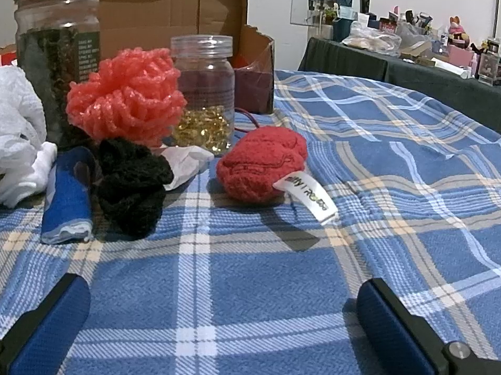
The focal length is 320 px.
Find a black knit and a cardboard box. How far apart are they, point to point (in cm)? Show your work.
Black knit: at (130, 186), depth ≈ 12.8 cm
Cardboard box: at (180, 13), depth ≈ 46.9 cm
Difference in the image plane ≈ 28.8 cm
Depth difference = 46.9 - 12.8 = 34.1 cm
Distance = sqrt(difference in the image plane^2 + depth difference^2) = sqrt(28.8^2 + 34.1^2) = 44.6 cm
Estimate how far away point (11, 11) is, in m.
1.102
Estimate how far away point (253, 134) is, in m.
0.178
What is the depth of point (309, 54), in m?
1.301
